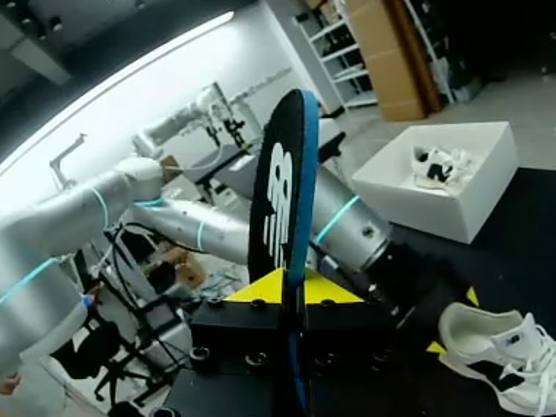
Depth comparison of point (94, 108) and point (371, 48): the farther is point (94, 108).
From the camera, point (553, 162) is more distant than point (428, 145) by 1.9 feet.
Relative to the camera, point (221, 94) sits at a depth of 5.3 feet.
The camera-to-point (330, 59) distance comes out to 15.1 feet.
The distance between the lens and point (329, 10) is 13.3 feet.
